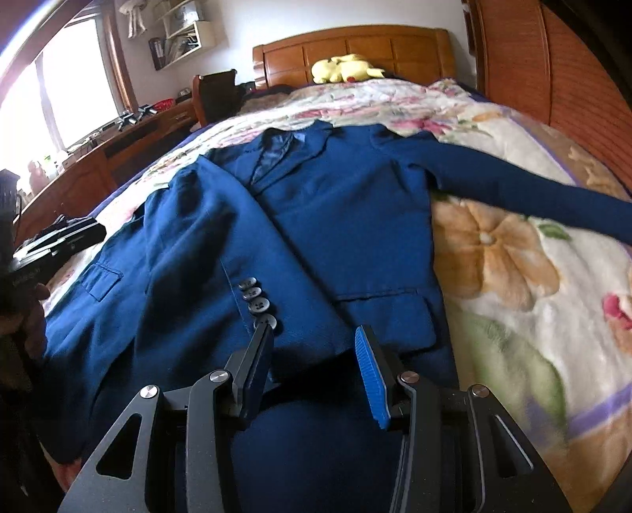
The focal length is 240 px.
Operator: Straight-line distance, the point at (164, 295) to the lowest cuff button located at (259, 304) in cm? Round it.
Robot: 8 cm
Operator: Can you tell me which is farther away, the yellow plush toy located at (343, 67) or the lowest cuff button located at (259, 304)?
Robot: the yellow plush toy
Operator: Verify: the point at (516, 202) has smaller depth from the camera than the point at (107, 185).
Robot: yes
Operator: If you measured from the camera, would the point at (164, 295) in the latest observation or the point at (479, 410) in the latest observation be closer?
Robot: the point at (479, 410) in the latest observation
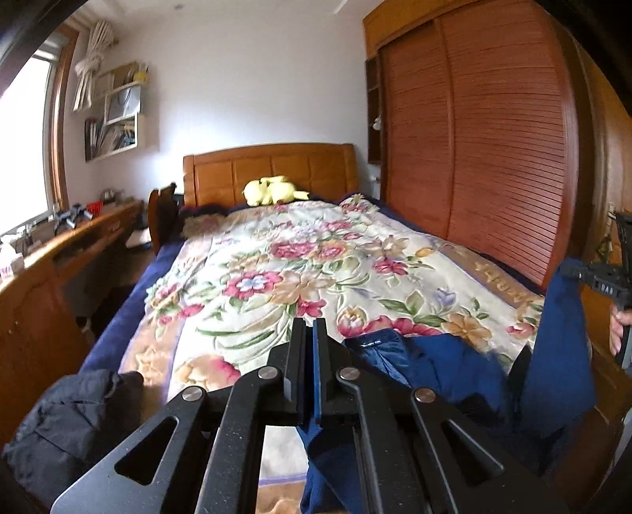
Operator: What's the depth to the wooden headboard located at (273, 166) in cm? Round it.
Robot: 173 cm
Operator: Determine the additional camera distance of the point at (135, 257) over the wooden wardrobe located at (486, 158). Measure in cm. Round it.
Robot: 34 cm
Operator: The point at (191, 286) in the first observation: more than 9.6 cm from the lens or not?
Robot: yes
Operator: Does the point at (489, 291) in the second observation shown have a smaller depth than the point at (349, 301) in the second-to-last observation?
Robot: no
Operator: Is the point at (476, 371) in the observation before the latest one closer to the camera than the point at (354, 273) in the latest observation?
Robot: yes
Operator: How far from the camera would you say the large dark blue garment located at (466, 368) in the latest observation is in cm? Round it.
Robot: 40 cm
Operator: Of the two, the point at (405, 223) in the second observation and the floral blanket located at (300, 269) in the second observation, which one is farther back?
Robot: the point at (405, 223) in the second observation
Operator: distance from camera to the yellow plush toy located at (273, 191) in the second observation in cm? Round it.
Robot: 163 cm
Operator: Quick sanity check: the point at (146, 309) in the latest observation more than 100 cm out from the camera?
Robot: no
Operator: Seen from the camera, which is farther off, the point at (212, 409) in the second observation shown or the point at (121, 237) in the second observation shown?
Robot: the point at (121, 237) in the second observation shown
